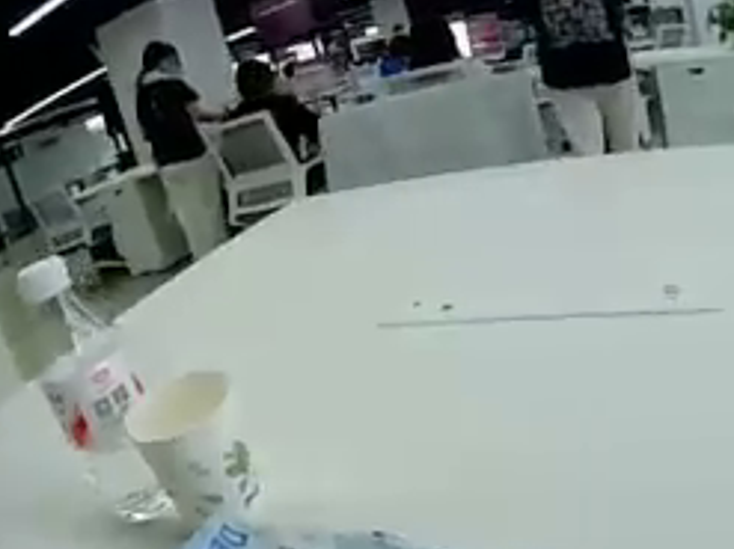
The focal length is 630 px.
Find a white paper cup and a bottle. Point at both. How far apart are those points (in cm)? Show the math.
White paper cup: pixel (182, 428), depth ≈ 34.6 cm
Bottle: pixel (90, 384), depth ≈ 34.7 cm
Offset across the image ≈ 6.3 cm
Depth offset = 34.7 - 34.6 = 0.1 cm
Total distance = sqrt(offset across the image^2 + depth offset^2) = sqrt(6.3^2 + 0.1^2) = 6.3 cm
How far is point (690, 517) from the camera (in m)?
0.264
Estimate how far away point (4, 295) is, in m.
4.214
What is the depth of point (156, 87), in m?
3.164
